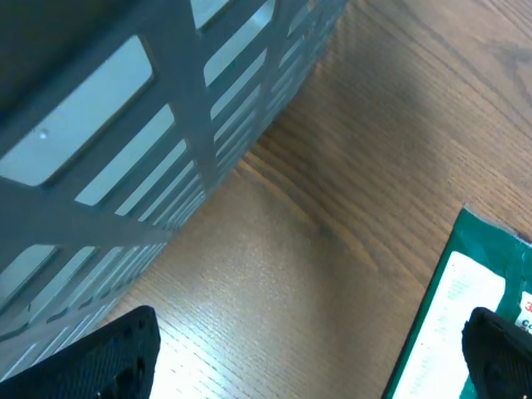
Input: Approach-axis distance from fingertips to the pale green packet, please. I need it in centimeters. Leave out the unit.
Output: 17.5
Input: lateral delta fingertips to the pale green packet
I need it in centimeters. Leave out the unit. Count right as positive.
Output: 16.1
